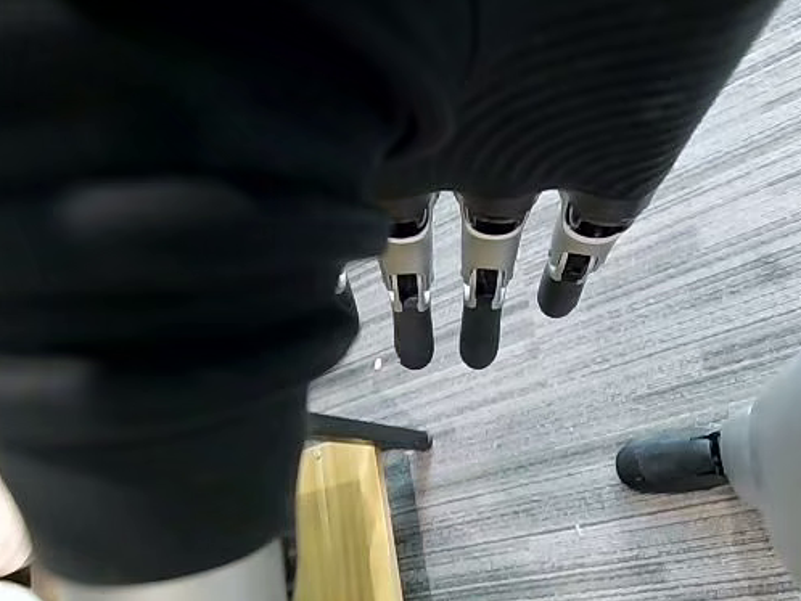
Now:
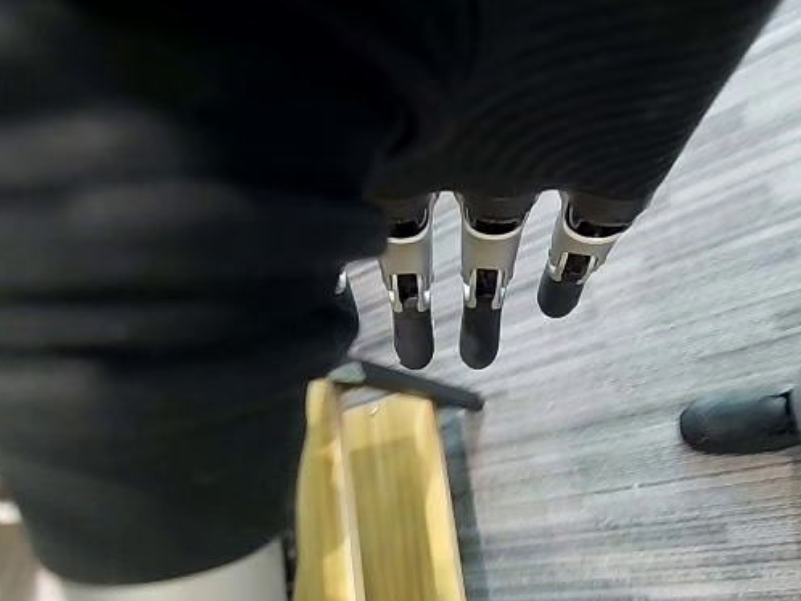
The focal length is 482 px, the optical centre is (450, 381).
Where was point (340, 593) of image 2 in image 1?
out of view
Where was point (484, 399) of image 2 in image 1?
[432, 438]
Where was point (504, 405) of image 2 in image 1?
[451, 444]
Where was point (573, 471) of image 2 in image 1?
[518, 511]
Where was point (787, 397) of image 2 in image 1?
[714, 439]
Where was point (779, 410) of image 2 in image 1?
[706, 451]
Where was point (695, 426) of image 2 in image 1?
[631, 466]
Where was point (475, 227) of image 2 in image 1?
on the gripper
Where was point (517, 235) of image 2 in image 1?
on the gripper
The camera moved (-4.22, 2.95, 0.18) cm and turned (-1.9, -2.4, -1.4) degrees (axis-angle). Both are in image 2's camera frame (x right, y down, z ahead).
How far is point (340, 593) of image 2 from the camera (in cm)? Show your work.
Match in image 1: out of view, so can't triangulate
Depth by eye ≈ 35.8 cm
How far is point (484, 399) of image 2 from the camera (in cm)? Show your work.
Match in image 1: (432, 438)
Lens distortion: small
Corrected for the turn = (432, 438) rotated by (1.9, 2.4, 1.4) degrees = (451, 422)
Parallax in x = 451 − 484 = -33 px
Pixels from centre = 451 − 450 = 1 px
Depth = (focal length × move right − pixels from centre × move ahead) / parallax = (482 × (-4.22) − 1 × 0.18) / (-33) = (-2034.04 − 0.18) / (-33) = -2034.22 / (-33) = 61.6 cm
